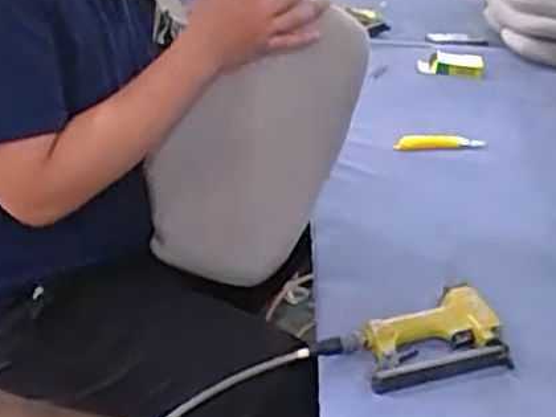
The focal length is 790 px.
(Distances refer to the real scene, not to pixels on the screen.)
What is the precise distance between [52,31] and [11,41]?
0.161ft

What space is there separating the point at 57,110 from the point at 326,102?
0.36 meters

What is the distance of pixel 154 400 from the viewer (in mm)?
1136

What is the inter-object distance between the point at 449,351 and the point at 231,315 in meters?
0.33

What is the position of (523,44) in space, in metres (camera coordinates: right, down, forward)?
(0.649, -0.435, 2.058)

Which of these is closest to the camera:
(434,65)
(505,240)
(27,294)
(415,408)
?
(415,408)

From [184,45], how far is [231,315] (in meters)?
0.39

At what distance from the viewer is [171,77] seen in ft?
3.69

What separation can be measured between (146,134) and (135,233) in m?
0.15

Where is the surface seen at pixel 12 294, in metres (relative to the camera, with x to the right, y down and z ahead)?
(-0.349, 0.114, 1.078)

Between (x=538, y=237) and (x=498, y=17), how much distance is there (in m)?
1.05

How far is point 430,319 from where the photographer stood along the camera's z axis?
3.245ft

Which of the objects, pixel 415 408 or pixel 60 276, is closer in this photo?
pixel 415 408

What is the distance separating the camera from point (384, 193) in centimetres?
133.1

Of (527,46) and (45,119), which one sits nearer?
(45,119)

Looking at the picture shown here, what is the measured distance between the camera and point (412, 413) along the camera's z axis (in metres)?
0.87

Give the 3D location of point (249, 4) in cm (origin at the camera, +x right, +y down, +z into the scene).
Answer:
(-3.6, -26.5, 104.6)

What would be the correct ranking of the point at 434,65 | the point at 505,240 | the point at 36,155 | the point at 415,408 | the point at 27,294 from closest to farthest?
the point at 415,408, the point at 36,155, the point at 27,294, the point at 505,240, the point at 434,65

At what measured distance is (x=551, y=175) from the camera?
55.17 inches

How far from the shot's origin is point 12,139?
96.4cm

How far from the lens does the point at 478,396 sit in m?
0.91

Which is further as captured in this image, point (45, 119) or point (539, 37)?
point (539, 37)

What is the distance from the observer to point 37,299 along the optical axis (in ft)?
3.53
